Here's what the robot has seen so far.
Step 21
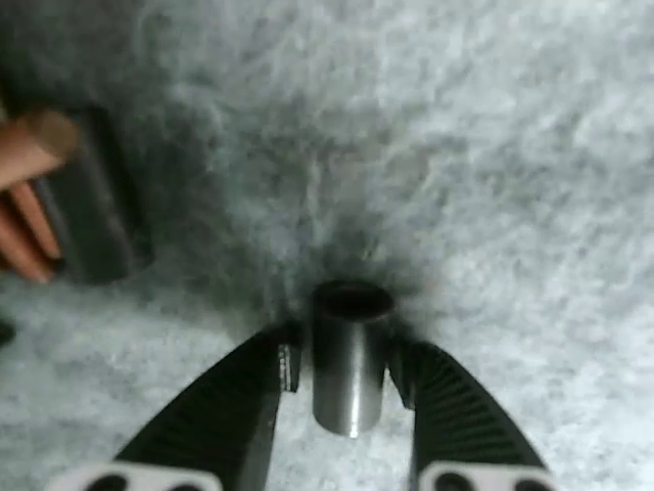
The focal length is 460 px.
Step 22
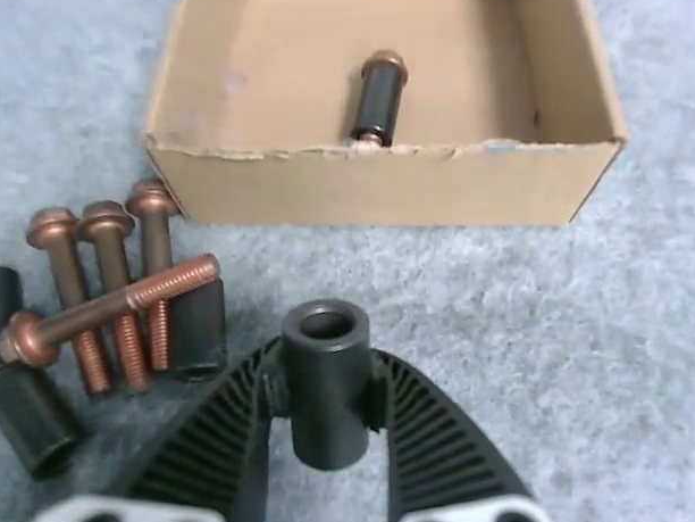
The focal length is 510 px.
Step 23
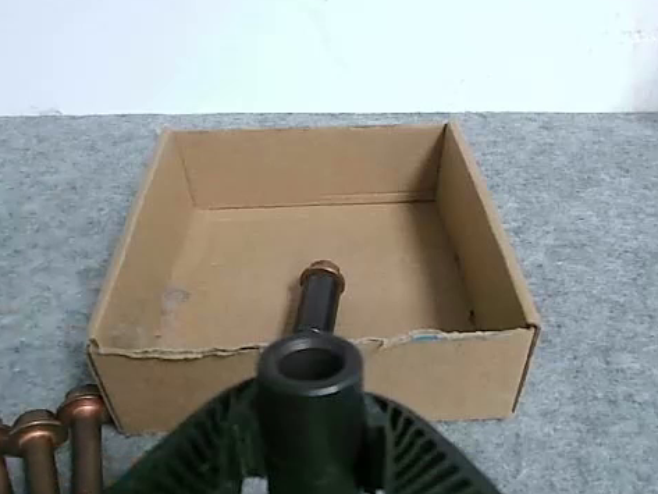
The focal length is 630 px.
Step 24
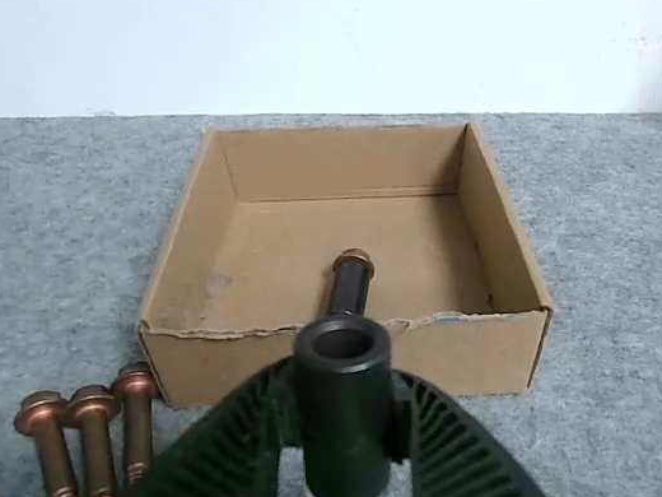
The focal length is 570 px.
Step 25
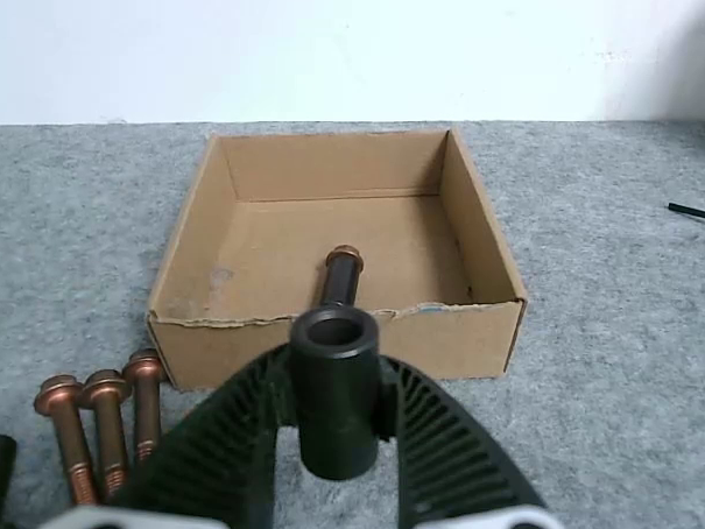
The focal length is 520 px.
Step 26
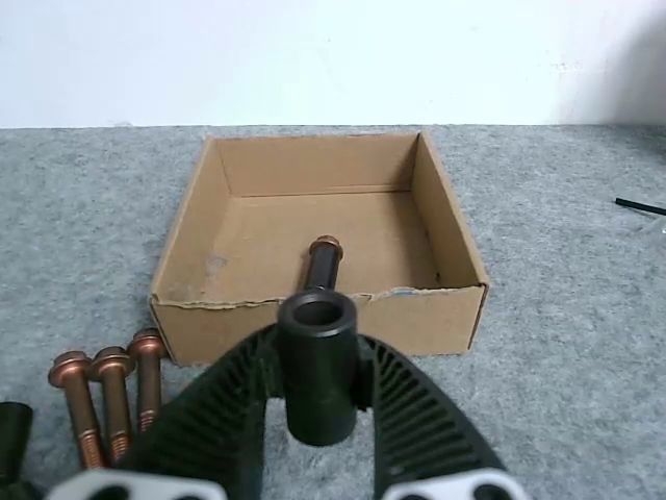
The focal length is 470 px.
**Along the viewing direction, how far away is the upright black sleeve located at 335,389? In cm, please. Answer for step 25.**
It's 11.1 centimeters away.

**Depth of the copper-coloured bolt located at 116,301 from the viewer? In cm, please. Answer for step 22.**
About 17.2 centimeters.

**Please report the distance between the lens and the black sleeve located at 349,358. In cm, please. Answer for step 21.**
The black sleeve located at 349,358 sits about 10.3 centimeters away.

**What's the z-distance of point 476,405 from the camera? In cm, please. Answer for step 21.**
The camera is 9.2 centimeters from point 476,405.

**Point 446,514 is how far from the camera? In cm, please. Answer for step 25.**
Its depth is about 7.7 centimeters.

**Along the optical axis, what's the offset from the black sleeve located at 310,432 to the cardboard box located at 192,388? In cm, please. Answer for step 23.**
Roughly 11.3 centimeters farther from the camera.

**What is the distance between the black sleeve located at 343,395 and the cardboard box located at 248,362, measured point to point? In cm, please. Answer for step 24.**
Straight line: 12.0 centimeters.

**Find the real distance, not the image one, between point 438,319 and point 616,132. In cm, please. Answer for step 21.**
approx 5.5 centimeters

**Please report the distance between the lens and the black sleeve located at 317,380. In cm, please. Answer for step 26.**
Somewhere near 11.2 centimeters.

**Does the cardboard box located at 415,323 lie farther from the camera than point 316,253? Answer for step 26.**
nope

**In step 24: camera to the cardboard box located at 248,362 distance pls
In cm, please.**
It's roughly 22.3 centimeters from the lens.

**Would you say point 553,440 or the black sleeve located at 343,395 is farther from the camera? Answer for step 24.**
Point 553,440, I'd say.

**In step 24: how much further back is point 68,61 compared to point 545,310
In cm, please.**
Just about 23.7 centimeters.

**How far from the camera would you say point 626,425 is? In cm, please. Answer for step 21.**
Looks like 12.4 centimeters.

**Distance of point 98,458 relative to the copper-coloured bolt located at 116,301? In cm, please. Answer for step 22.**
5.0 centimeters or so.

